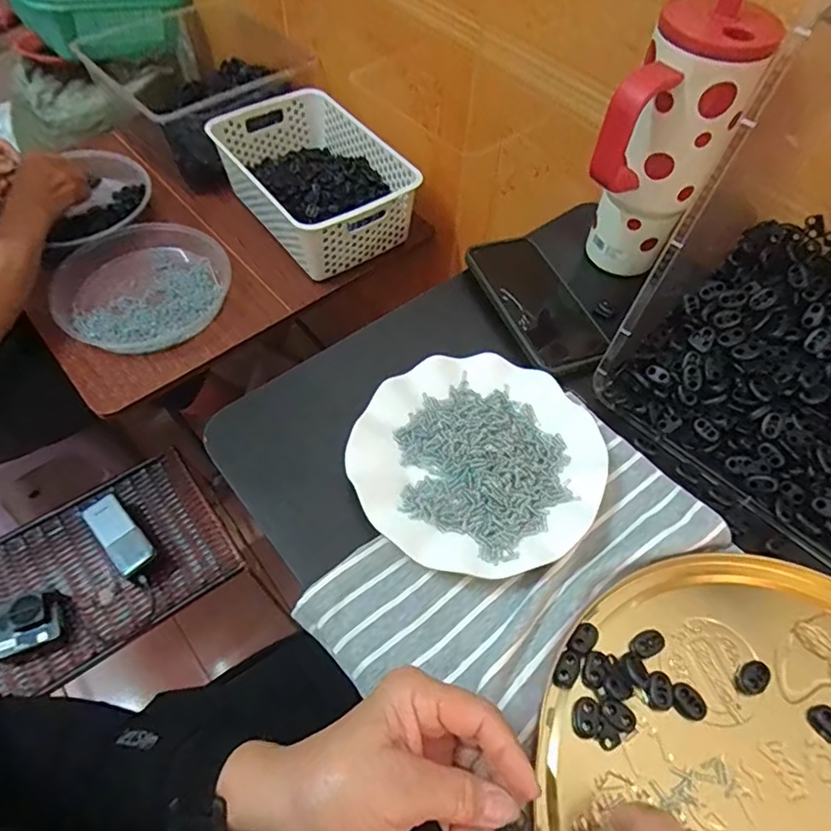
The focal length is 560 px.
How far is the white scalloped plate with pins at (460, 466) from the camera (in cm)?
42.0
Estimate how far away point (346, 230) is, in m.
0.815
